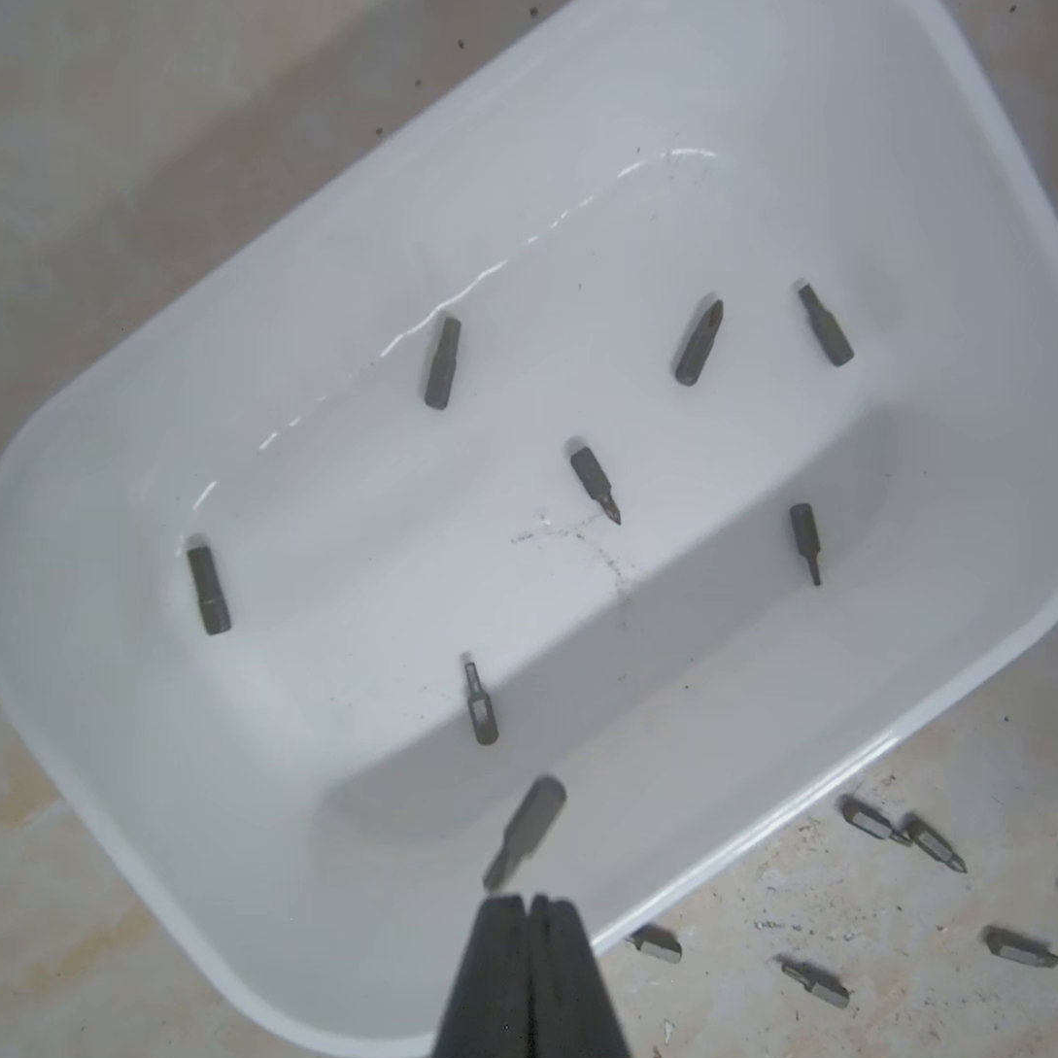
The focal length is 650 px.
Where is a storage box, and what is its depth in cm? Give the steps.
Position in the image: (984, 262)
Opposite edges: (99, 839), (1025, 159)
Size in pixels = √((1025 − 99)² + (839 − 159)²) = 1149 px
Real size ≈ 23.7 cm
Distance from the camera = focal length × real size ÷ size in pixels = 650 × 23.7 ÷ 1149 = 13.4 cm
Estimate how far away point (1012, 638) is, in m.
0.14
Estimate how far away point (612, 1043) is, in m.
0.07
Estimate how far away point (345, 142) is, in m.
0.19
